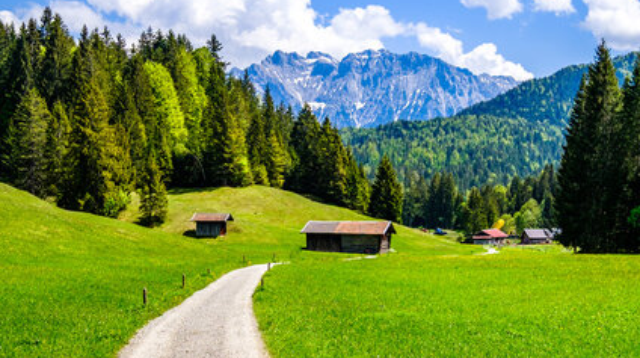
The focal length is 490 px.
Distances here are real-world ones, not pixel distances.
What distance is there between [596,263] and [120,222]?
2126 inches

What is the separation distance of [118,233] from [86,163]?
1851 cm

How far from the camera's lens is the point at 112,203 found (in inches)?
2807

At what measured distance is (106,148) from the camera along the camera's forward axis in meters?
71.7

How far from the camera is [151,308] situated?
86.5 feet

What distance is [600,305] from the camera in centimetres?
2201

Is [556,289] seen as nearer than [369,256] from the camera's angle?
Yes

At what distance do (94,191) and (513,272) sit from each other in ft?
191

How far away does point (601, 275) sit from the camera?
30953 millimetres

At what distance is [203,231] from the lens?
7578 cm

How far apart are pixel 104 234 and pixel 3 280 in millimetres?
24009

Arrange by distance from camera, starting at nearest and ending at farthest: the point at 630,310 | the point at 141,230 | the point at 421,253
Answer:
the point at 630,310
the point at 141,230
the point at 421,253

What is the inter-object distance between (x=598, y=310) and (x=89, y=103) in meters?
71.3

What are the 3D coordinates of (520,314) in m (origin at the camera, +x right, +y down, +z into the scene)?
(9.02, 6.13, 21.13)

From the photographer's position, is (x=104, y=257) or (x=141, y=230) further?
(x=141, y=230)

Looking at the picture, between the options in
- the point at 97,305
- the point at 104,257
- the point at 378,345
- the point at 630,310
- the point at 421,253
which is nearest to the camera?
the point at 378,345

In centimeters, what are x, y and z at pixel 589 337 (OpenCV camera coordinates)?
(971, 572, 1666)

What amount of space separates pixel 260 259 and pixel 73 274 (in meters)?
29.8

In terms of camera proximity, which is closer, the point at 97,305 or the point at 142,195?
the point at 97,305

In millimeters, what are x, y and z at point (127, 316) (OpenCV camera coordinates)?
(-9086, 6579, 24096)

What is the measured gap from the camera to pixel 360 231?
72.6 m

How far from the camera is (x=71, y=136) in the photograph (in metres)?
71.7

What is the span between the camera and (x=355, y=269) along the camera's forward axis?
45470 millimetres
